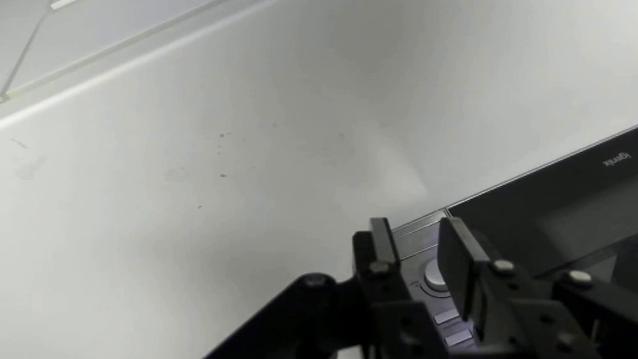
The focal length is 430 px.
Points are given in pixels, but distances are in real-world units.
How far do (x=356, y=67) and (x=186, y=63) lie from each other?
0.126 m

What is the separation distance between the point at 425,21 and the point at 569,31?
0.140m

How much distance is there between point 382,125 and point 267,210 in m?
0.135

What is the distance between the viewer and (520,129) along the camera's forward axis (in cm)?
43.1

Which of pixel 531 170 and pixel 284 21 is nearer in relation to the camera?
pixel 284 21

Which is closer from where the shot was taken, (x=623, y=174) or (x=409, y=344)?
(x=409, y=344)

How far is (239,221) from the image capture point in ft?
1.364

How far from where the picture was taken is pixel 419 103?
38.0 centimetres

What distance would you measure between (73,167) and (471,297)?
32.0 cm

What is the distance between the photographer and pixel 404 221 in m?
0.477

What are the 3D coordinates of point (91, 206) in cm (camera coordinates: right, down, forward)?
(-18.8, 2.3, 36.5)

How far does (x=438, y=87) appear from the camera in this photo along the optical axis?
374mm

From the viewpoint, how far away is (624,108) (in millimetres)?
448

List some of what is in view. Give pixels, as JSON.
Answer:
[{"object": "knob", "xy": [433, 278]}]

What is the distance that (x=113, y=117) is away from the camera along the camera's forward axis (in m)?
0.322

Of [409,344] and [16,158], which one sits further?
[16,158]

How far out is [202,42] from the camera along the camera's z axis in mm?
304

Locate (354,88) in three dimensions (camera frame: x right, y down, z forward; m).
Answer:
(0.029, -0.074, 0.355)
